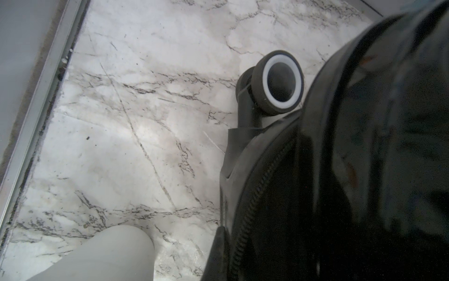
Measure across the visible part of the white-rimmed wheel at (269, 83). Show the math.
Actual span ≈ 4.8 cm
Edges: (251, 88), (303, 76)
Span in the image = √((303 − 251)² + (88 − 76)²) = 53 px
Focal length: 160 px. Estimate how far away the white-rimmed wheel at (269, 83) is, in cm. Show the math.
Depth = focal length × actual span ÷ span in the image = 160 × 4.8 ÷ 53 = 14.5 cm
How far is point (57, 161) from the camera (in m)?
0.146
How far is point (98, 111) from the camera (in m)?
0.153
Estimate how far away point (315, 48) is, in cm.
20.9
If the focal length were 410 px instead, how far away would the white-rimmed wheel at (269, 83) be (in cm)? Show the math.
Depth = focal length × actual span ÷ span in the image = 410 × 4.8 ÷ 53 = 37.1 cm
